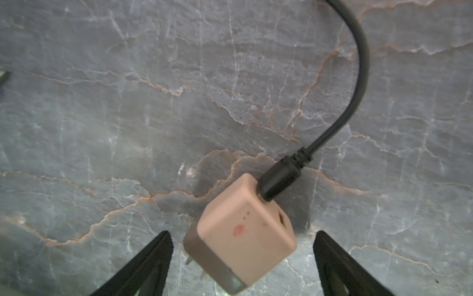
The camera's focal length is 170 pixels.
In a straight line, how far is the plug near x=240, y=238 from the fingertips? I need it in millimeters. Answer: 20 millimeters
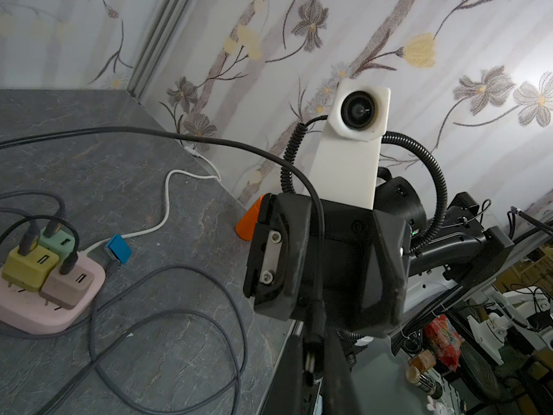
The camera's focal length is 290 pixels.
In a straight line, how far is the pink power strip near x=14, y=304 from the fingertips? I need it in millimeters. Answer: 415 millimeters
